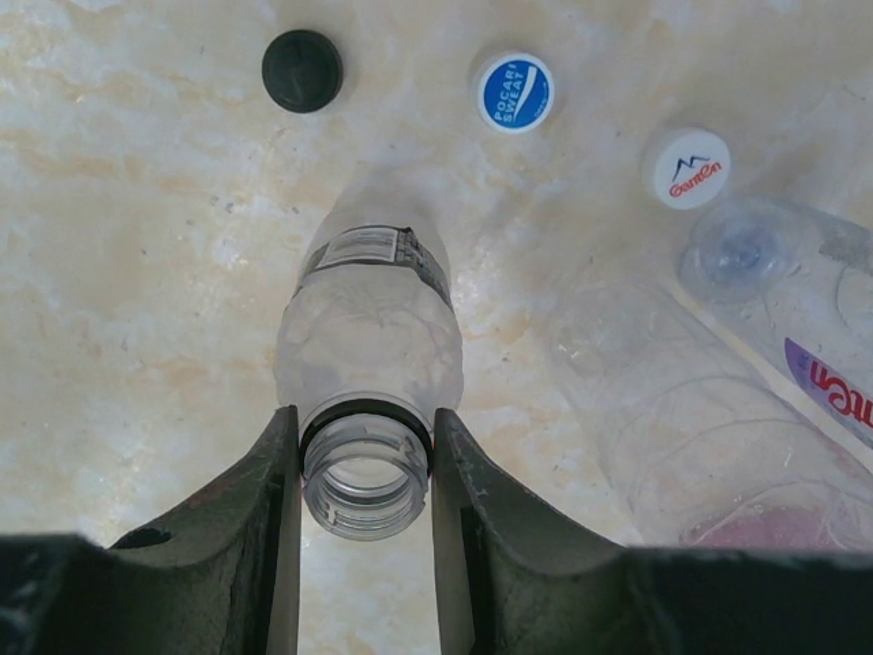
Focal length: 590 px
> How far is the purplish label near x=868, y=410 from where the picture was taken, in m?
About 0.158 m
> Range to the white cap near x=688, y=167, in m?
About 0.234 m
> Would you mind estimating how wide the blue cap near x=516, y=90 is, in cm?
About 2.6 cm
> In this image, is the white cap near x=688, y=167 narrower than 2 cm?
No
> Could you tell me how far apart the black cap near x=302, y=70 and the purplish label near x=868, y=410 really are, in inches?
About 8.3 in
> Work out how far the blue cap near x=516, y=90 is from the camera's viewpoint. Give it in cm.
About 22.0 cm
